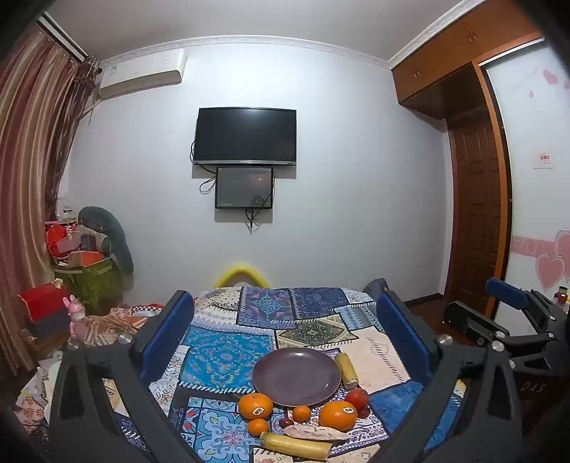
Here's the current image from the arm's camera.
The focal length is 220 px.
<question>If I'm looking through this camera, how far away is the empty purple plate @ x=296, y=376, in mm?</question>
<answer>It's 417 millimetres away.</answer>
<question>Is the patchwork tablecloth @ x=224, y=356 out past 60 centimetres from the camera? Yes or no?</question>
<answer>no</answer>
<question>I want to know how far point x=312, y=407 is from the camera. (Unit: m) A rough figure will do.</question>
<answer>Looks like 0.32 metres.</answer>
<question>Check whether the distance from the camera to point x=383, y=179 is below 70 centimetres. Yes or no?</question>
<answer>no</answer>
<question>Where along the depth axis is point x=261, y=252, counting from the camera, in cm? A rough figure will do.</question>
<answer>Roughly 159 centimetres from the viewpoint.</answer>
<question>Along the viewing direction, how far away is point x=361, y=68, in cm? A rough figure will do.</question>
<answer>I'd say 160 centimetres.</answer>
